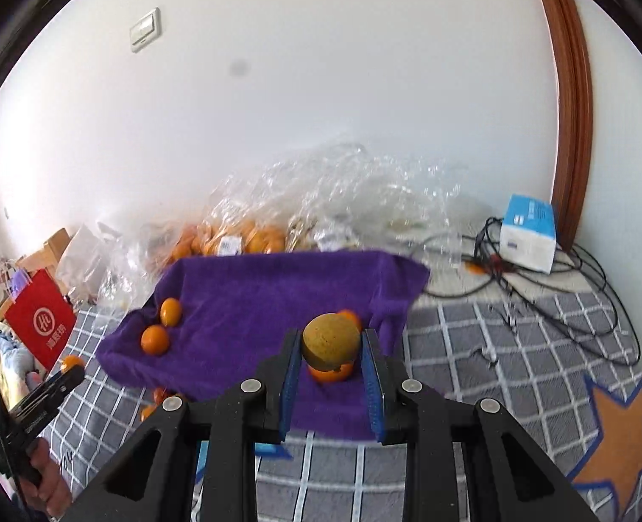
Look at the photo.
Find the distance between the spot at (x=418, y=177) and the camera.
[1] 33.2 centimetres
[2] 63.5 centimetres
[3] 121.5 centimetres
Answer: [1]
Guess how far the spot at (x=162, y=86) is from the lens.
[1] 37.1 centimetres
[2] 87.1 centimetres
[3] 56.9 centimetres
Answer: [1]
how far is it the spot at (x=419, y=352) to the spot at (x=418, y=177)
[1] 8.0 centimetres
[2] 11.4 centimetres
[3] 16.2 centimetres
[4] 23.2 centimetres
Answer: [4]
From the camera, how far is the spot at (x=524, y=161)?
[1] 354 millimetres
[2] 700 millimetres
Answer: [1]
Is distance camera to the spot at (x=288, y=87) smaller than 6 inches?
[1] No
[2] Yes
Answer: [1]
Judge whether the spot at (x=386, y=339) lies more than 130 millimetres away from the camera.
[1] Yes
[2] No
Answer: [1]
